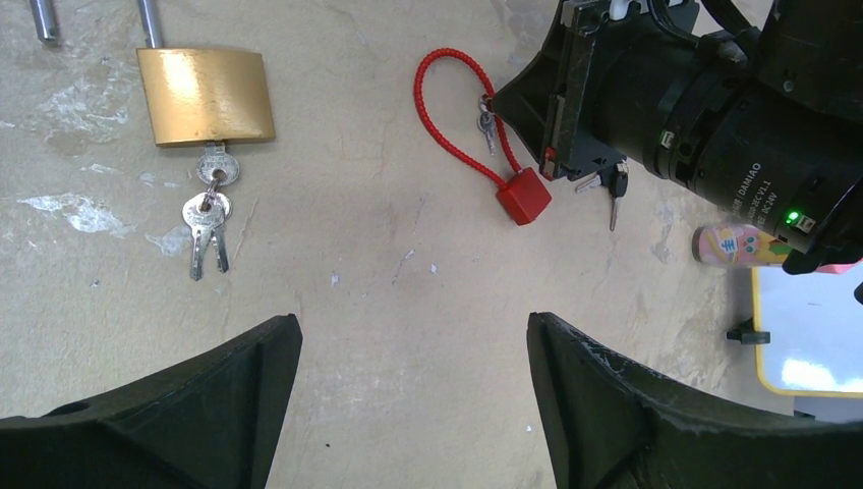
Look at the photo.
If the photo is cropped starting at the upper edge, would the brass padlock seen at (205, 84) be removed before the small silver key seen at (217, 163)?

yes

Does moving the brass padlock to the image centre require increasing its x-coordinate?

yes

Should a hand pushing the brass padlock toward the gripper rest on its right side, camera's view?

no

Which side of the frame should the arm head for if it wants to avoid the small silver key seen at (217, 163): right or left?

right

